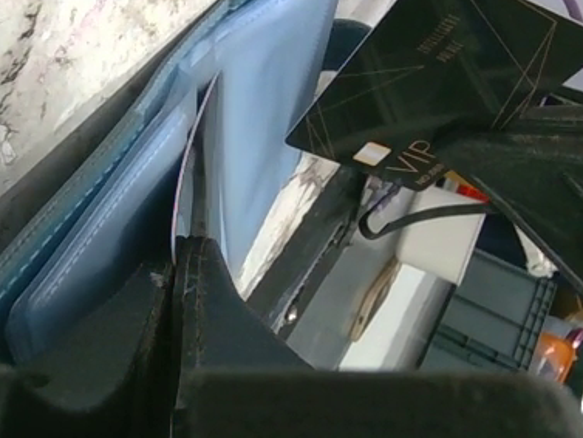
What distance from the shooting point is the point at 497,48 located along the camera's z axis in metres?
0.182

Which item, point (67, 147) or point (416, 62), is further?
point (416, 62)

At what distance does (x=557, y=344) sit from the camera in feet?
8.941

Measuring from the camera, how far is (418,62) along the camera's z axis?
0.620ft

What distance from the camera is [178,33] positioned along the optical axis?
13.9cm

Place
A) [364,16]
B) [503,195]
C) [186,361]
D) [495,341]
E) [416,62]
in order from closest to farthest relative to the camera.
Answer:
1. [186,361]
2. [416,62]
3. [503,195]
4. [364,16]
5. [495,341]

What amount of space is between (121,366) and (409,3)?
0.130 meters

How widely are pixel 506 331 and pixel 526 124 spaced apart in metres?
2.575

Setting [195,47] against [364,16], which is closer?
[195,47]

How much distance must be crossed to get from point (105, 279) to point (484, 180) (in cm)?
13.6

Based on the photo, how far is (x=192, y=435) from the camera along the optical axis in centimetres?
3.2

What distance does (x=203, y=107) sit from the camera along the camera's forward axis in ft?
0.489

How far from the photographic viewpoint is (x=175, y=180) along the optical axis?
5.73 inches

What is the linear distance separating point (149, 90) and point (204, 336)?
0.063 meters

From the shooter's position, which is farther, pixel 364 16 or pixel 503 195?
pixel 364 16

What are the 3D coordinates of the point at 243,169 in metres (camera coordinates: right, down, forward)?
(-0.014, -0.014, 0.190)

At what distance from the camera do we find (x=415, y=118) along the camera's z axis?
20.8 cm

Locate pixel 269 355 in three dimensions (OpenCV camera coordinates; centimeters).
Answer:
(-0.3, 1.7, 8.4)

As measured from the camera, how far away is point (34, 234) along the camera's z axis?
0.360 ft

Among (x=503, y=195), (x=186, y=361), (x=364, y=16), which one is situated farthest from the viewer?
(x=364, y=16)

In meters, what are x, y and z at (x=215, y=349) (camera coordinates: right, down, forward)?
(-0.010, 0.016, 0.085)

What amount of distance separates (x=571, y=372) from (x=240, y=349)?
9.475 feet

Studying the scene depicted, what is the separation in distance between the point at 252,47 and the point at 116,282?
6.7 centimetres
